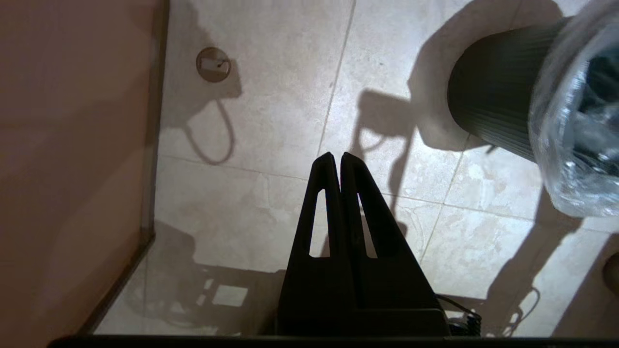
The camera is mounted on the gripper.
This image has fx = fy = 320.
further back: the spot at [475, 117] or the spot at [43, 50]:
spot at [475, 117]
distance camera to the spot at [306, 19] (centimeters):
55
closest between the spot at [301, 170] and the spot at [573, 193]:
spot at [573, 193]
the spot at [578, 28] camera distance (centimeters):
33
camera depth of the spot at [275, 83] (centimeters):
58
